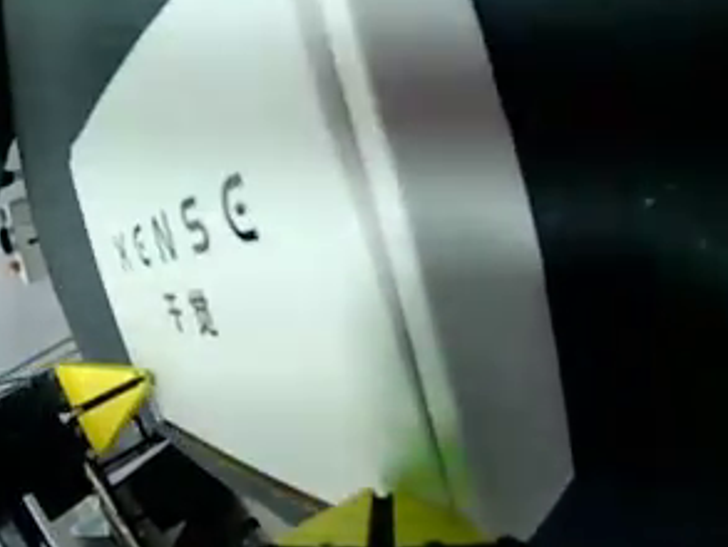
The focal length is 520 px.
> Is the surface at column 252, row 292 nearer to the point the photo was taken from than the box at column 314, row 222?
no
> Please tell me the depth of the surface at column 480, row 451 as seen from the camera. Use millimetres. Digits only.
92
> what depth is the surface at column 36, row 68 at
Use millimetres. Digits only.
426
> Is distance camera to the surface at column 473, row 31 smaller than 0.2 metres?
yes
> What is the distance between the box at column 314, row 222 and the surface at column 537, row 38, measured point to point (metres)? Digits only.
0.059
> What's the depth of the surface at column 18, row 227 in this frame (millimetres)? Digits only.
2284
